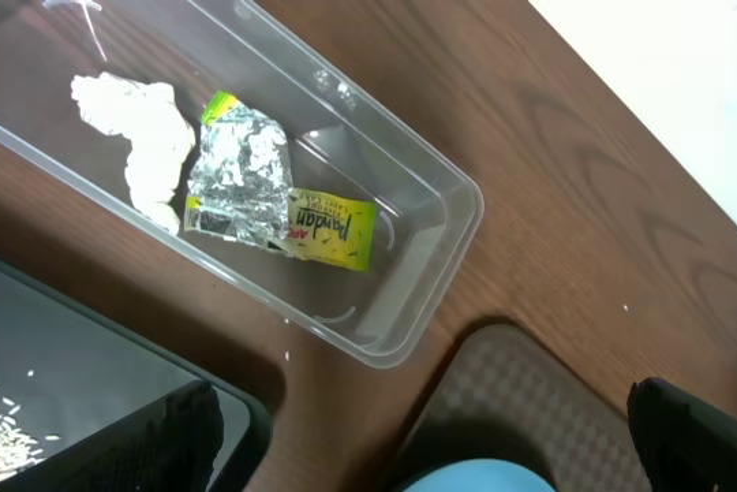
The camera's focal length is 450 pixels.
Do we move right or left to line up with the silver wrapper at (242, 172)? Reply in plain English. Answer: Relative to the end effector, the silver wrapper at (242, 172) falls on the left.
What is the white scrap at (128, 110)'s position relative to the fingertips, in the tool frame? Roughly is fine. Reply in plain English. Answer: Expressed in the hand's own frame, the displacement to the white scrap at (128, 110) is 182 millimeters left, 29 millimeters up and 211 millimeters forward.
In this picture, how far from the camera is the silver wrapper at (242, 172)? Roughly is fine. Reply in plain English. Answer: Measured from the camera, the silver wrapper at (242, 172) is 297 millimeters away.
